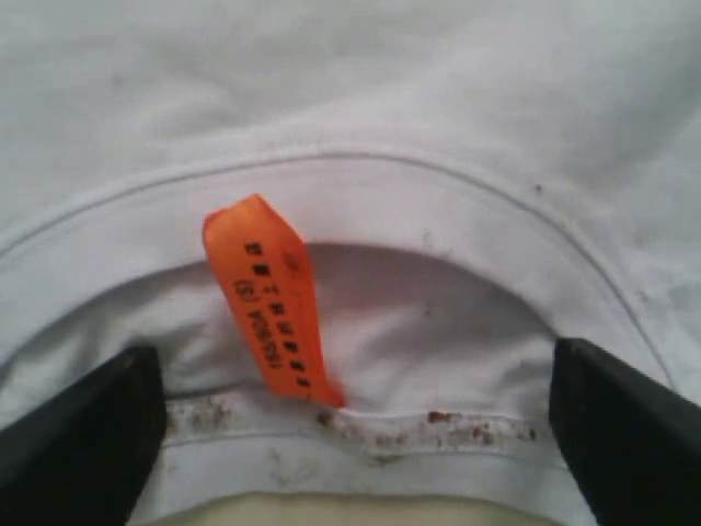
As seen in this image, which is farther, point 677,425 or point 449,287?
point 449,287

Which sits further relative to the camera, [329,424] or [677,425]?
[329,424]

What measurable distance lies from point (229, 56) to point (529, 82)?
0.205ft

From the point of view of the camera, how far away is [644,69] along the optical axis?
0.368 feet

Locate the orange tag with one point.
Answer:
[274, 308]

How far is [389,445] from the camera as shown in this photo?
0.121 metres

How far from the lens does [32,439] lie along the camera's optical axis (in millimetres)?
80

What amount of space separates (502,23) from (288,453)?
0.344 ft

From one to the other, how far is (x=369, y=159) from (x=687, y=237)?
76 mm

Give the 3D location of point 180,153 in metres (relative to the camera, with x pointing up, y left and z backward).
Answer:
(0.018, 0.035, -0.113)

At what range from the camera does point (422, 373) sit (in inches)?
4.85

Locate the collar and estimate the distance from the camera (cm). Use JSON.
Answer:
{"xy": [362, 197], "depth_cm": 11.1}

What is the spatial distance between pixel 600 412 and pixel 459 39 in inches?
3.04

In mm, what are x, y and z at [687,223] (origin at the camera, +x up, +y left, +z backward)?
(4, -77, -123)

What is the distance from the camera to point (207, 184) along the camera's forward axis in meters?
0.112

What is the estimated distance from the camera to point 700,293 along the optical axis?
0.417 ft

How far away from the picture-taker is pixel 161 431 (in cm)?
11.8

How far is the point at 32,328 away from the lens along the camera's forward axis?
111 millimetres

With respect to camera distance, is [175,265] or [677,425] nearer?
[677,425]
